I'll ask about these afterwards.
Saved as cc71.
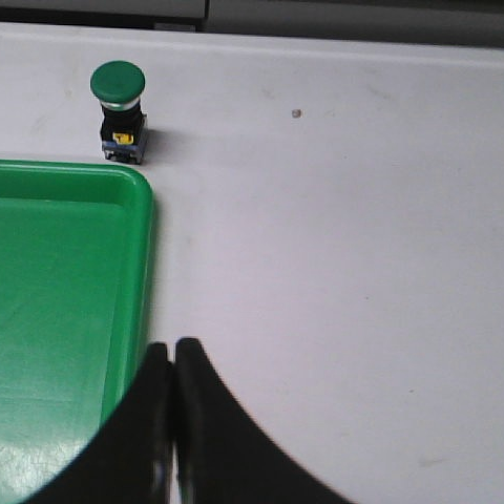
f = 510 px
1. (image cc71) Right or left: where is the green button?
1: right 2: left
2
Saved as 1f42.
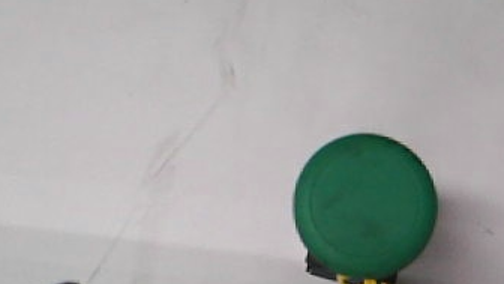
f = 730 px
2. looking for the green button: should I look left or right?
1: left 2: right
2
